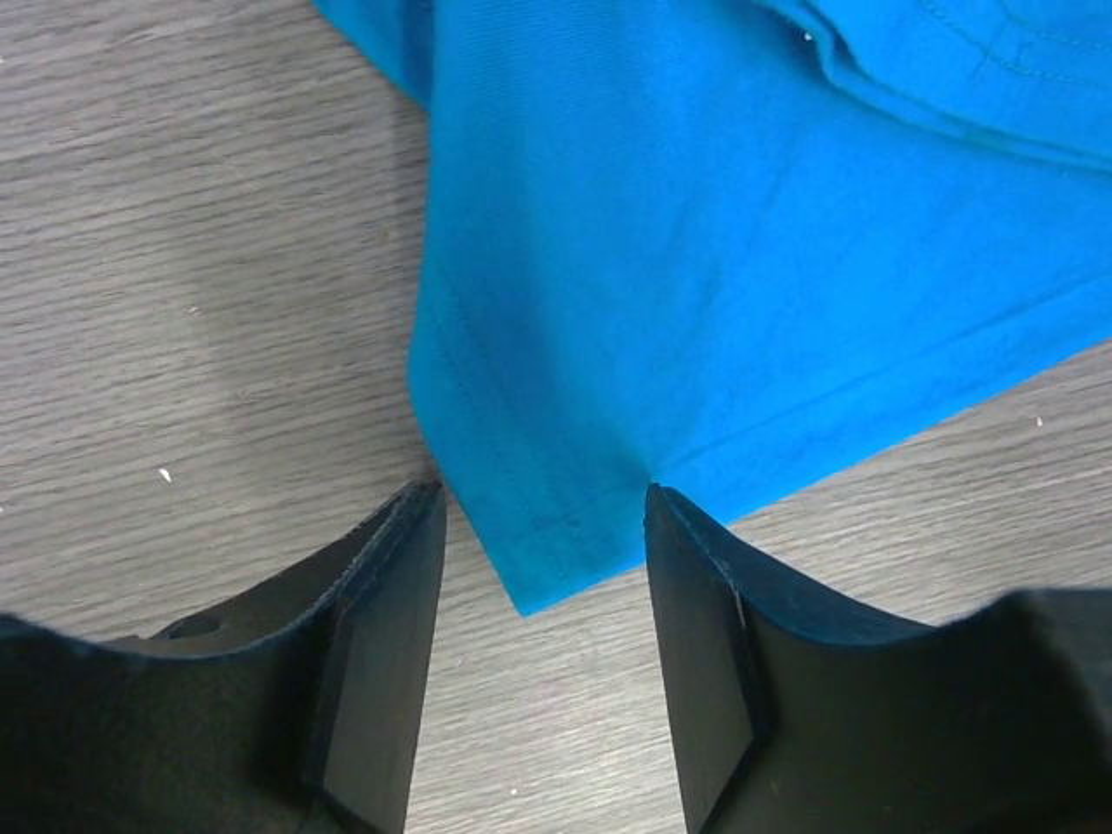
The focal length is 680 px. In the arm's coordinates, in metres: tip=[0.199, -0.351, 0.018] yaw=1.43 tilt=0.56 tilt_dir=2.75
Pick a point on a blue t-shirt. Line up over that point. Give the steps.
Blue t-shirt: pixel (742, 238)
Going straight down, the gripper lands at: (539, 496)
Gap right in the picture ≈ 0.041 m
Gap up in the picture ≈ 0.056 m
Picture right, in the arm's axes = (cos(yaw), sin(yaw)) = (cos(1.43), sin(1.43)) = (0.140, 0.990)
Picture up, in the arm's axes = (-sin(yaw), cos(yaw)) = (-0.990, 0.140)
Move = gap right · picture right + gap up · picture up = 0.041 · (0.140, 0.990) + 0.056 · (-0.990, 0.140) = (-0.050, 0.048) m
Target = tip + move = (0.199, -0.351) + (-0.050, 0.048) = (0.149, -0.303) m
Distance to move = √((-0.050)² + 0.048²) = 0.069 m
Lined up before the move (within 0.02 m)? 0.069 ≥ 0.02, so no
